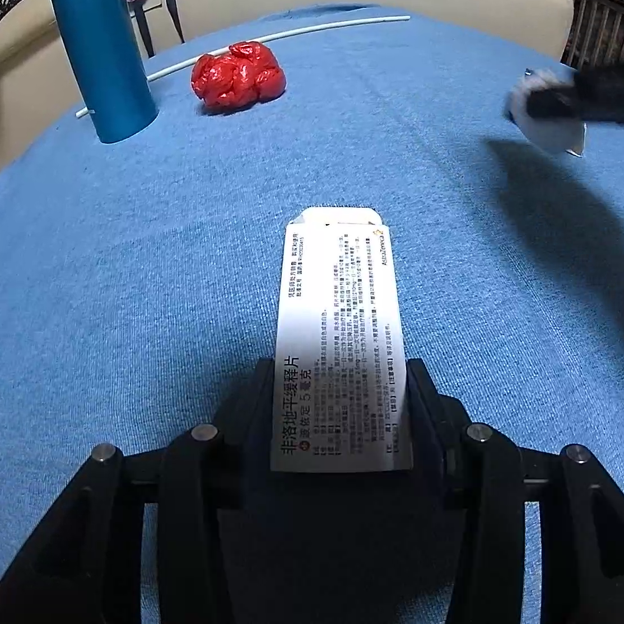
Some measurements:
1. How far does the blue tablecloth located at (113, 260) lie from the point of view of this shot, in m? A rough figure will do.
0.17 m
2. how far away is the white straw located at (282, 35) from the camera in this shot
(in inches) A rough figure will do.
16 in
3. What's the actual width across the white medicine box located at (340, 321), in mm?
45 mm
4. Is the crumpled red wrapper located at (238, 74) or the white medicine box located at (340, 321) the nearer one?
the white medicine box
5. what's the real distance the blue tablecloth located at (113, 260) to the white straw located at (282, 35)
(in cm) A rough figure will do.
42 cm
